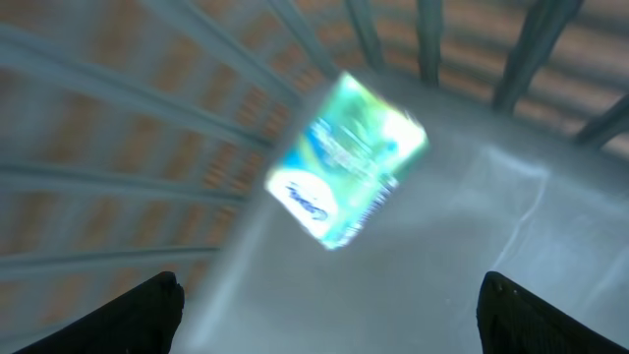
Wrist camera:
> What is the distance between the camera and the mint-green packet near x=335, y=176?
16.7 centimetres.
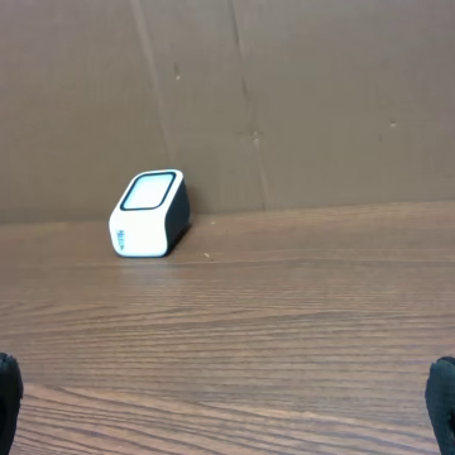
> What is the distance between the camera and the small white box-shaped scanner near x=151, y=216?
56.3 centimetres.
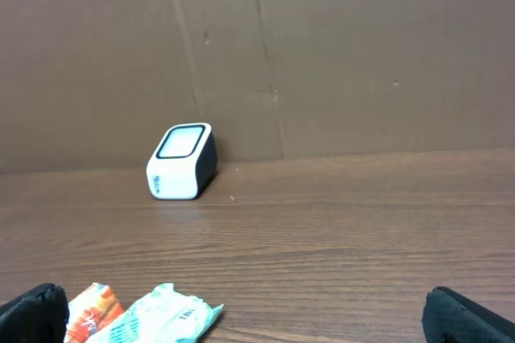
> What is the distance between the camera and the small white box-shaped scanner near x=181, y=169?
56.1 centimetres.
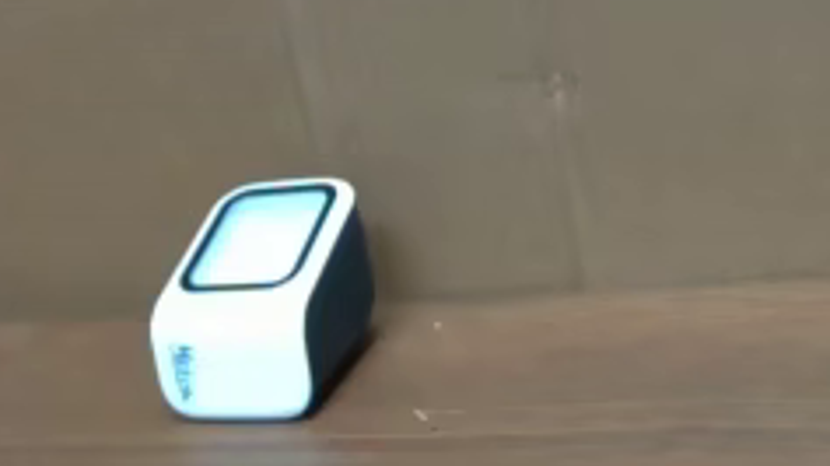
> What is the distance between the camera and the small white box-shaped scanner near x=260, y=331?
56.2 centimetres.
